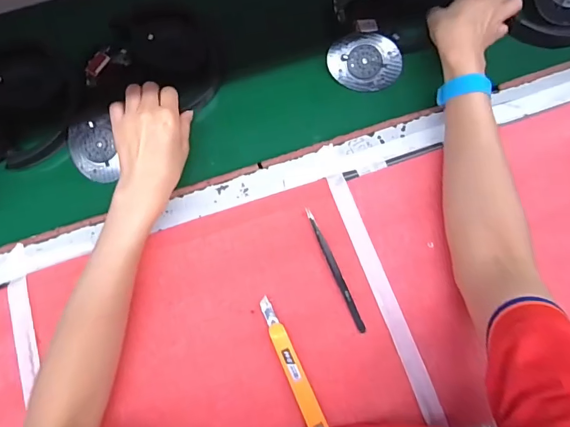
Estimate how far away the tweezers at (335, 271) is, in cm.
42.4
